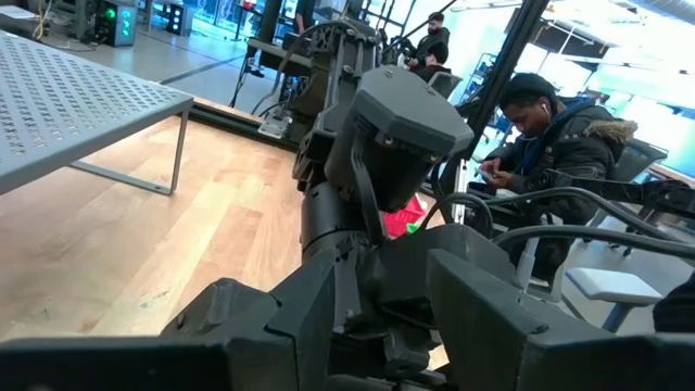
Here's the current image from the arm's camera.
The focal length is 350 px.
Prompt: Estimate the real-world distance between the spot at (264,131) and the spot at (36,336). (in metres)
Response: That's roughly 0.563 metres.

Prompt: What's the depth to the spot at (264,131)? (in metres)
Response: The camera is 0.757 metres from the spot at (264,131).

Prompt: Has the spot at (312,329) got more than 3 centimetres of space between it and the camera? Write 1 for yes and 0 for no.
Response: 1

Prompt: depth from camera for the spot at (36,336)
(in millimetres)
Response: Roughly 250 millimetres.

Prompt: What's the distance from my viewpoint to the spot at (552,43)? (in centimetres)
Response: About 416.7 centimetres from the camera.

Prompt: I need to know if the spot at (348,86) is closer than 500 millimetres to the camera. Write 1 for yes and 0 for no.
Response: 1

